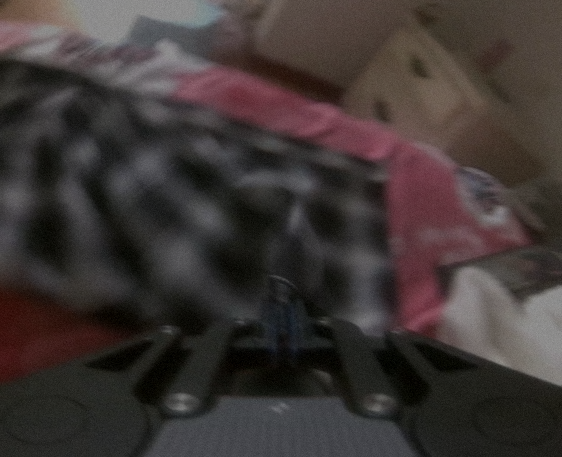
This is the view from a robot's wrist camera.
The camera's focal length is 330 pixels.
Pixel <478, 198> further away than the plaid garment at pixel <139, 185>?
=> Yep.
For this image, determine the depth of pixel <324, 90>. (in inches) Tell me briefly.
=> Estimated at 52 inches.
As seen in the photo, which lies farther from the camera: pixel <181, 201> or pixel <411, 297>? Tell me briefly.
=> Pixel <411, 297>, it's more distant.
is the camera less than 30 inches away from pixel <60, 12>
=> Nope.
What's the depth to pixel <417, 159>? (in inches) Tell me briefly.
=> 16 inches, roughly.
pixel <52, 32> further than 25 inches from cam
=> Nope.
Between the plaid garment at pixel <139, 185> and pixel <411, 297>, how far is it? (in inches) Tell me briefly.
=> Close to 9 inches.
